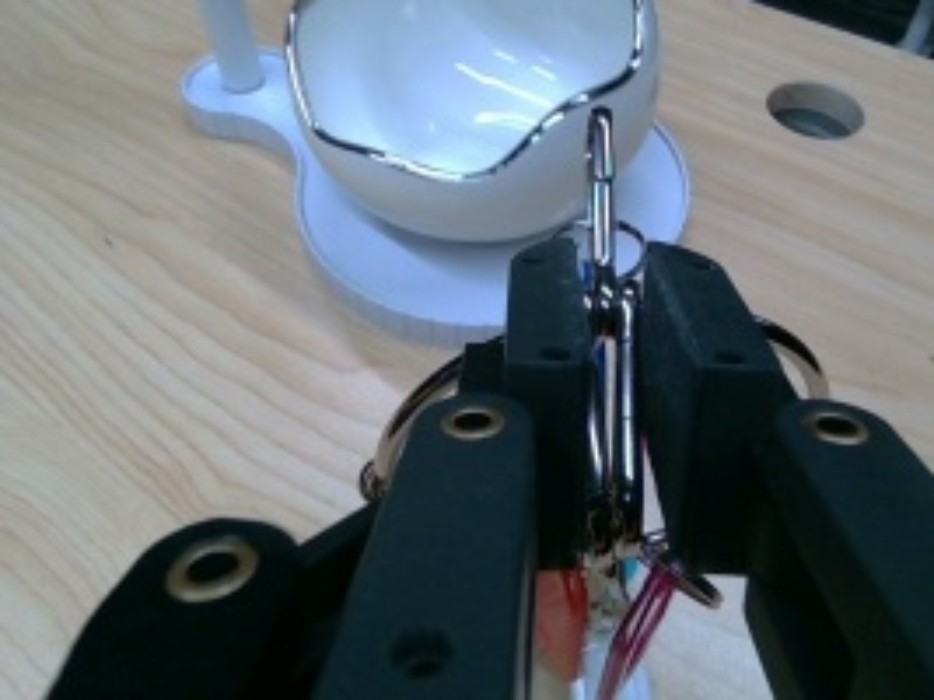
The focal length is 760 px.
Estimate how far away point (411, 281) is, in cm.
28.9
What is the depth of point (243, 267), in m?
0.310
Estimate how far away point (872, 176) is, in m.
0.356
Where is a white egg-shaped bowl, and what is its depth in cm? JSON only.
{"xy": [473, 26], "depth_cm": 33.5}
